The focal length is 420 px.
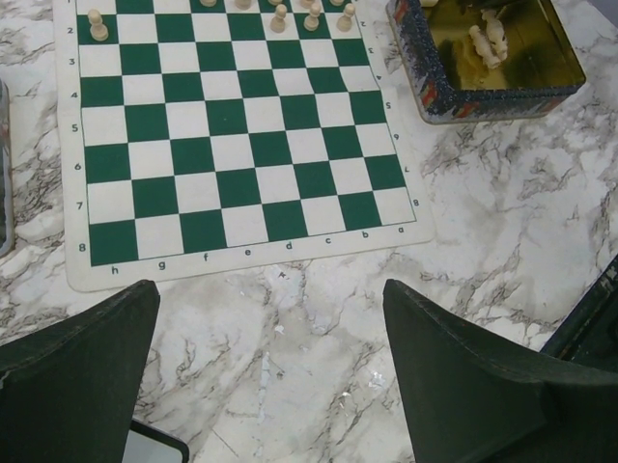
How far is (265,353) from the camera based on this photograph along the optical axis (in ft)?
1.13

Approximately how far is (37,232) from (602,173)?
0.59 metres

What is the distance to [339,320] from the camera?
14.45 inches

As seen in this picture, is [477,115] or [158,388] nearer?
[158,388]

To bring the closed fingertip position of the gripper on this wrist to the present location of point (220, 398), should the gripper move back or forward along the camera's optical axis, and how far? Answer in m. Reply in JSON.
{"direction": "forward", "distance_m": 0.176}

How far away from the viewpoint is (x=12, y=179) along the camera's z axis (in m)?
0.34

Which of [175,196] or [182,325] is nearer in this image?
[182,325]

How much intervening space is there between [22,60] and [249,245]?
274 millimetres

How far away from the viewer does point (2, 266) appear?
316mm

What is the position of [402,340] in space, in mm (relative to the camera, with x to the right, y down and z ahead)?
(28, 33, 126)

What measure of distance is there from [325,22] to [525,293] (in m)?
0.36

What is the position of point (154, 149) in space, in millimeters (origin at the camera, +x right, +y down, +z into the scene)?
(-142, -75, 375)

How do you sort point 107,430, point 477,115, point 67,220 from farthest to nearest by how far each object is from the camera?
point 477,115
point 67,220
point 107,430

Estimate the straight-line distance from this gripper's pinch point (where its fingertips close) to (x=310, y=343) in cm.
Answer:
22.0

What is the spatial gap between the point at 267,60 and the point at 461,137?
0.22 metres

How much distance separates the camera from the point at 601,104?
533 millimetres

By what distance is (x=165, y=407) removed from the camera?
1.026 ft

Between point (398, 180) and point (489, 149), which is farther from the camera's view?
point (489, 149)

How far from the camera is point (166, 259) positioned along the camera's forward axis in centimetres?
34.7

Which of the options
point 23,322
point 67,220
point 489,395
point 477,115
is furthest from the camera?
point 477,115

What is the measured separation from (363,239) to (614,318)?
0.898 feet

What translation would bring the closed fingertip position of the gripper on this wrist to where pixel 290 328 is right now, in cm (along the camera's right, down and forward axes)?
(-0.2, 6.2, 20.6)

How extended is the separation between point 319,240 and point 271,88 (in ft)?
0.55

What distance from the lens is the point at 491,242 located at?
1.409 feet

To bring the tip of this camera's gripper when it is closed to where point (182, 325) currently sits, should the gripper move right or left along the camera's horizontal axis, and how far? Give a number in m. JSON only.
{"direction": "left", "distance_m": 0.089}

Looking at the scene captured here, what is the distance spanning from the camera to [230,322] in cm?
34.4

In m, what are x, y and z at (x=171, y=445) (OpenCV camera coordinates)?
(-0.090, 0.140, 0.267)
